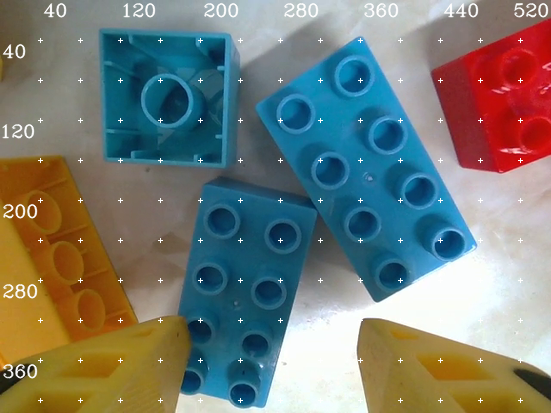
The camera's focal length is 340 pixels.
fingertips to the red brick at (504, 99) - Right: 5.7 cm, then up: 6.0 cm, then forward: 1.7 cm
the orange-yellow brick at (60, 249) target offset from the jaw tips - Left: 6.1 cm, then up: 1.9 cm, then forward: 1.2 cm
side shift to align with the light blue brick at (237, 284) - Left: 1.0 cm
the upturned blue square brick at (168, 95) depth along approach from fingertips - 2.9 cm
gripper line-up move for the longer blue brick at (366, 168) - Right: 2.4 cm, then up: 4.3 cm
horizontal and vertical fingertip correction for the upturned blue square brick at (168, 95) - Left: 2.9 cm, then up: 5.9 cm
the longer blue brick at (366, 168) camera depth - 8.6 cm
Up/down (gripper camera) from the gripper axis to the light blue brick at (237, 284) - Up
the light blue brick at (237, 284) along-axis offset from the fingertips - 0.6 cm
